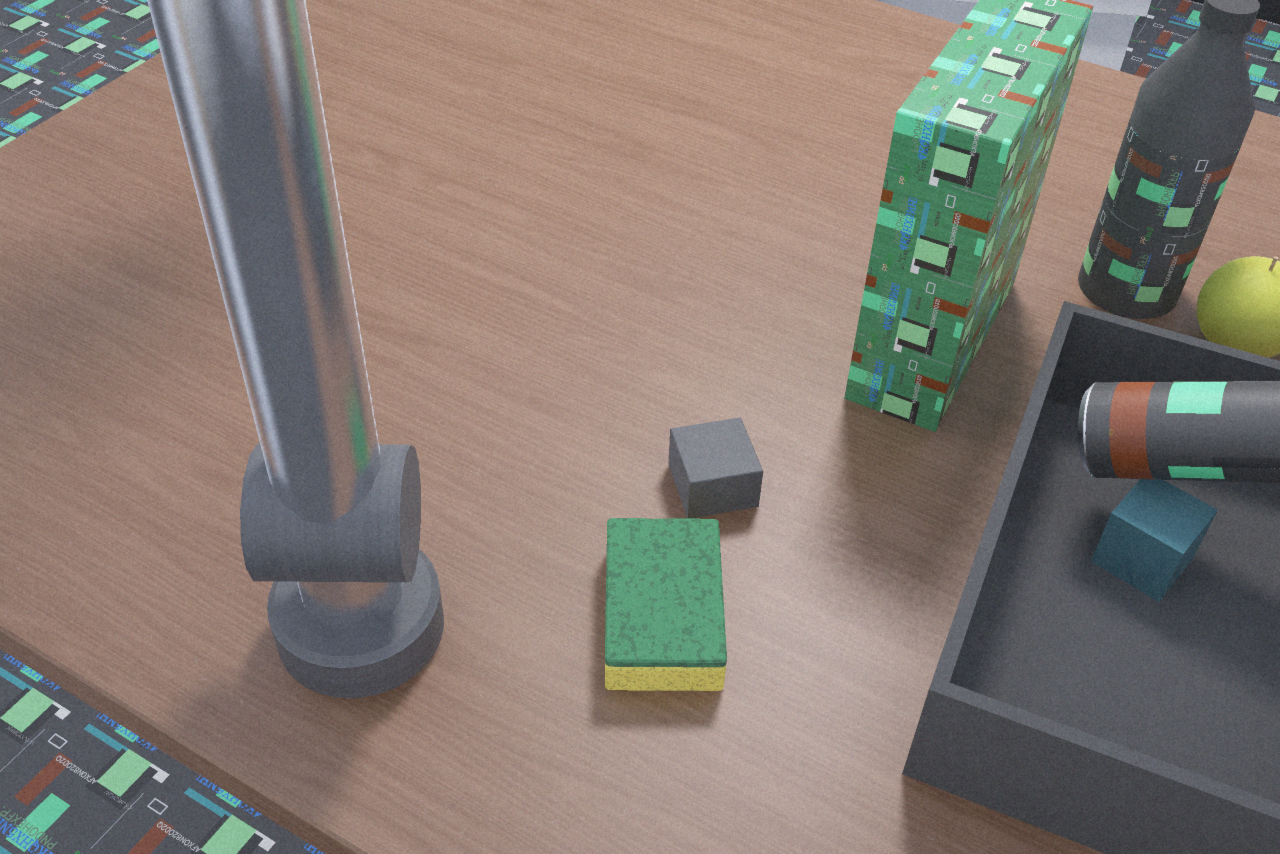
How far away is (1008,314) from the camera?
894mm

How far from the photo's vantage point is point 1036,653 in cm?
69.7

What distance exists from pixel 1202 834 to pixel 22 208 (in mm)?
858

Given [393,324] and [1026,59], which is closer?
[1026,59]

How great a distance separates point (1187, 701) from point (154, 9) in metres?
0.576

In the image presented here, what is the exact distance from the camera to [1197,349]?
76.4 centimetres

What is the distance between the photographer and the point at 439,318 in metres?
0.880

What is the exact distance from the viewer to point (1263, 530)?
29.94 inches

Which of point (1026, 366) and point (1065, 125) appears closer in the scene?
point (1026, 366)

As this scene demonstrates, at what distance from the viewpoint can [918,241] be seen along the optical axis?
72.9 cm

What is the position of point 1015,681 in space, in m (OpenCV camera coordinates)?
(0.195, 0.132, 0.685)

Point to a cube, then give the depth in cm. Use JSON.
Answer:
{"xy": [1153, 536], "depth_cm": 70.1}

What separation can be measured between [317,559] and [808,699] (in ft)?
0.846

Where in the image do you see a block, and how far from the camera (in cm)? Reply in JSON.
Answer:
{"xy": [715, 467], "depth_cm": 74.7}

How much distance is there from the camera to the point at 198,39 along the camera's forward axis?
1.424 ft

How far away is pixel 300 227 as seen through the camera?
0.492m

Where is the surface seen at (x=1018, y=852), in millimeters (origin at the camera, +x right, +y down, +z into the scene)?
(178, 201, 622)

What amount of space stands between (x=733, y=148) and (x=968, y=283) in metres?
0.344

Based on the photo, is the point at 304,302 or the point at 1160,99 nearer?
the point at 304,302
